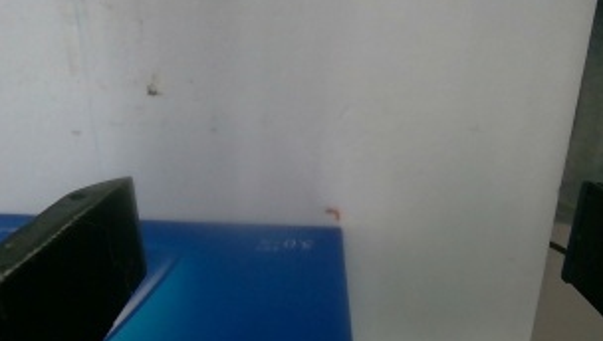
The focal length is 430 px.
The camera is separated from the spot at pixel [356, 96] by 260 mm.
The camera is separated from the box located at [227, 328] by 180 mm.
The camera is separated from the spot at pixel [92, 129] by 273 mm.
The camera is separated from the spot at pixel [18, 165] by 282 mm.
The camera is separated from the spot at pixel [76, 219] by 73 mm.
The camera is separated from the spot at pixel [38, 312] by 64 mm.
